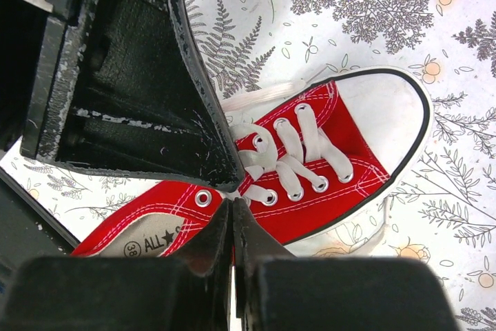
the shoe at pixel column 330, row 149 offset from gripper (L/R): right by 57 millimetres
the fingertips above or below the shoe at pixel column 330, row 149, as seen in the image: below
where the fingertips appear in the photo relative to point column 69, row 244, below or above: above
